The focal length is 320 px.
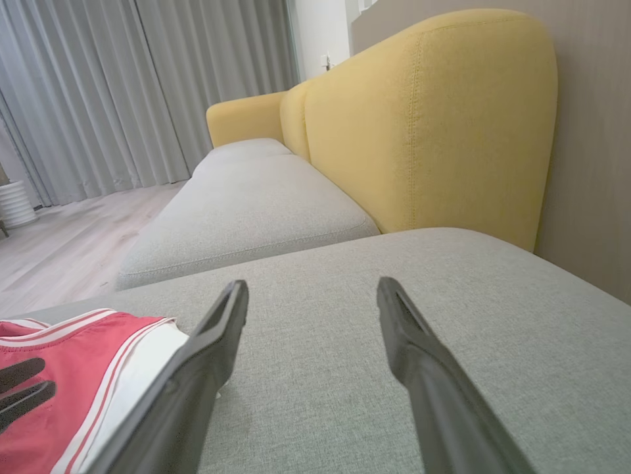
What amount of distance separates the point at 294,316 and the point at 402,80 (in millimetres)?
468

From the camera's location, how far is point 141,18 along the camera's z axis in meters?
3.07

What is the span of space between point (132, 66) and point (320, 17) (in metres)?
2.06

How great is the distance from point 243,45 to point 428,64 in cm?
332.3

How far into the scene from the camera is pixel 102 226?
225.8cm

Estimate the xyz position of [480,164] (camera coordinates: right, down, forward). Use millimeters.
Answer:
(299, -131, 601)

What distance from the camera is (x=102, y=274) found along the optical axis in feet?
4.86

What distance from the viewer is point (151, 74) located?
3.22 m

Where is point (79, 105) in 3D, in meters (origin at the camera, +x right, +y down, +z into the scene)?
(-2.336, -1.299, 3.195)

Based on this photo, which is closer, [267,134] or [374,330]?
[374,330]

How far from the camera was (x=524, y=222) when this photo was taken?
67.0 centimetres

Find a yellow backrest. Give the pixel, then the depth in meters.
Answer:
[432, 118], 0.570 meters

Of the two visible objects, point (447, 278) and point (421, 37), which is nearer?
point (447, 278)

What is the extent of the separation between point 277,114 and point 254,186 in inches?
76.57

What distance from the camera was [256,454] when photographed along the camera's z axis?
19.3cm

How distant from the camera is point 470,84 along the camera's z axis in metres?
0.55

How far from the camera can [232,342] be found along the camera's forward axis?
0.09m

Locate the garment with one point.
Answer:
(39, 349)
